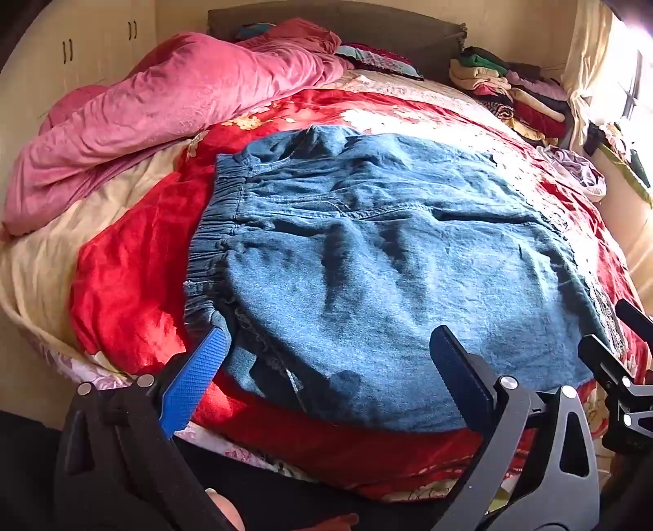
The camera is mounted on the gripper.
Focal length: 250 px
**Question:** What's the depth to the pink quilt near (163, 110), in millimeters? Roughly is fine. Answer in JSON.
**Answer:** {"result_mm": 282}

**Question:** How far off is the spot at (293, 326) from the pink quilt near (163, 110), in millimeters? Roughly is fine. Answer in JSON.
**Answer:** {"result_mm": 390}

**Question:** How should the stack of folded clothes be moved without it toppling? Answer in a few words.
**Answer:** Lift a few at a time, supporting from below.

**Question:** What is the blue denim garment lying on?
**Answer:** The blue denim garment is lying on a red patterned cover on the bed.

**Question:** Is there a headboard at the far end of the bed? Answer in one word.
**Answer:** Yes

**Question:** Of the red floral bedspread near (131, 278) and the spot at (208, 419), which is a longer way from the camera? Answer in JSON.
**Answer:** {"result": "red floral bedspread near (131, 278)"}

